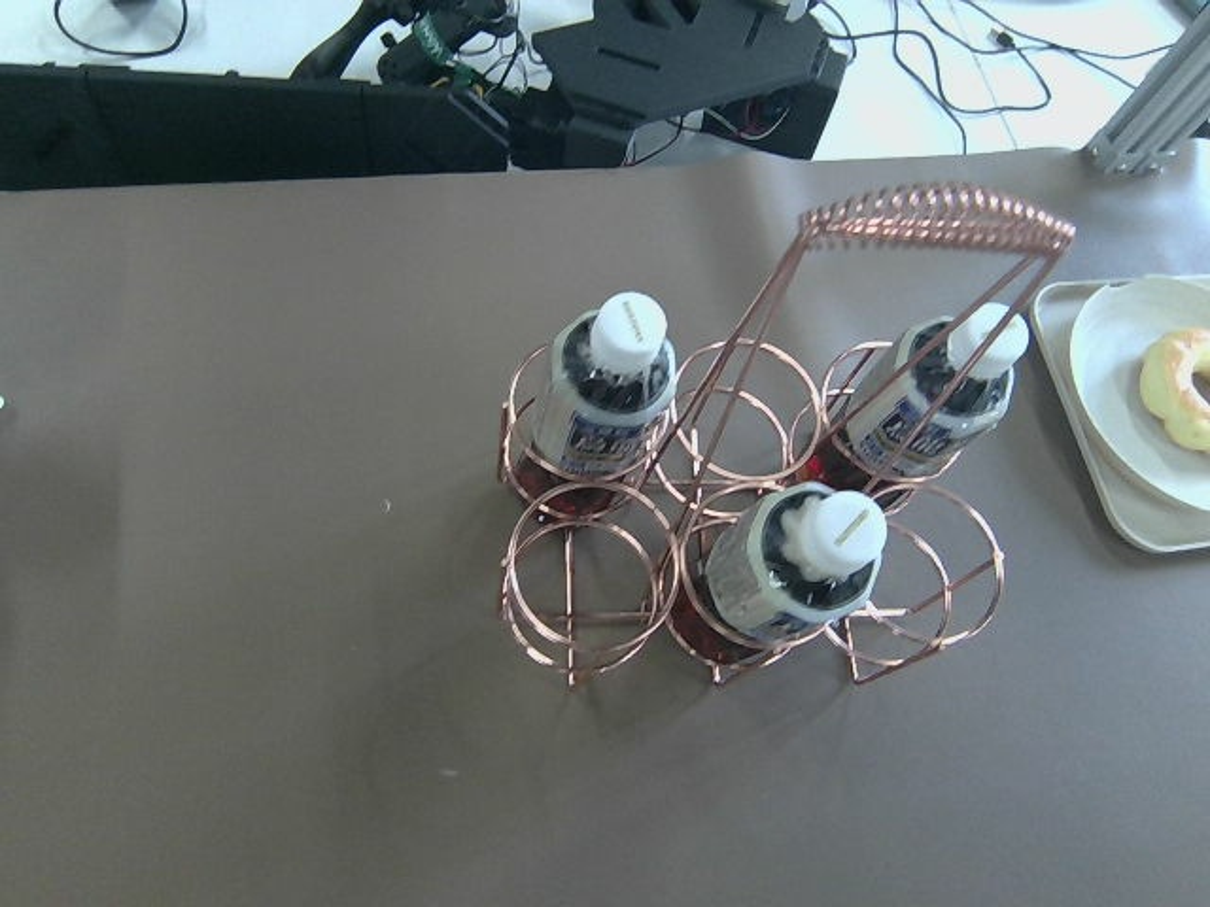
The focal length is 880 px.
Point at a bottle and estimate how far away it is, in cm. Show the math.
Location: (611, 386)
Edge pixels: (546, 384), (661, 416)
Span in the image = √((661 - 546)² + (416 - 384)²) = 119 px
Real span ≈ 5.7 cm
Distance = focal length · real span / span in the image = 880 · 5.7 / 119 = 42.2 cm
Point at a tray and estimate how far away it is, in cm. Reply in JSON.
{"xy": [1158, 524], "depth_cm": 62.4}
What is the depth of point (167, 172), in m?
0.683
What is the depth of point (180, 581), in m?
0.508
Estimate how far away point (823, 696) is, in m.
0.539
